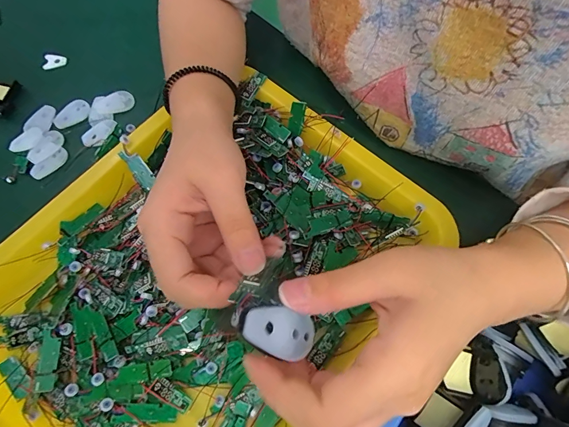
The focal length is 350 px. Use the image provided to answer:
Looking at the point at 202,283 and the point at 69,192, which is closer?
the point at 202,283

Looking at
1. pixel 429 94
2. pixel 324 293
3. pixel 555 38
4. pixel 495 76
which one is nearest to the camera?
pixel 324 293

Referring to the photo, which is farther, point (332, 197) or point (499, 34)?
point (332, 197)

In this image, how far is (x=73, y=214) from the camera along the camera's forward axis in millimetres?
280

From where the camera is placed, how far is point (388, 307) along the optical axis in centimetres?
15.3

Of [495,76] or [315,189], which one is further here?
[315,189]

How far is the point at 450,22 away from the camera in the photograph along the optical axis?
0.194m

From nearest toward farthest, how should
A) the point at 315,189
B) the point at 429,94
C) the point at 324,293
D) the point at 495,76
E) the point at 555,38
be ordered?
the point at 324,293 → the point at 555,38 → the point at 495,76 → the point at 429,94 → the point at 315,189

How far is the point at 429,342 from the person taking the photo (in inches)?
5.58

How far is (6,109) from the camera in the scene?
33.7 centimetres

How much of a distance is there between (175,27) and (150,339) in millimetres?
240

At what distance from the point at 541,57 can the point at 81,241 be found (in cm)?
33.2

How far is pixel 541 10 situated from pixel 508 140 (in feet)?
0.259

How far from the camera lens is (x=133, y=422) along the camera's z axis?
0.239m

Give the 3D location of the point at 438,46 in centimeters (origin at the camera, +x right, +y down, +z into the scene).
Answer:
(9.1, -9.8, 20.5)

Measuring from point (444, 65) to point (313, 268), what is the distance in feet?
0.522

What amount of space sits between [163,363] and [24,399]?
100mm

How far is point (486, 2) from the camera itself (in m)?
0.181

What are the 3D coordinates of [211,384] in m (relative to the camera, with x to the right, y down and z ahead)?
(-0.051, 0.120, 0.244)

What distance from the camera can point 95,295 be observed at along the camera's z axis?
26.4 cm

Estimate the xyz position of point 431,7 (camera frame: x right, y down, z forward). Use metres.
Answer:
(0.081, -0.113, 0.191)

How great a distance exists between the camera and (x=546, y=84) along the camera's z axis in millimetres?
190

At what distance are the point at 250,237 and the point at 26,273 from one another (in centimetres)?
21.5
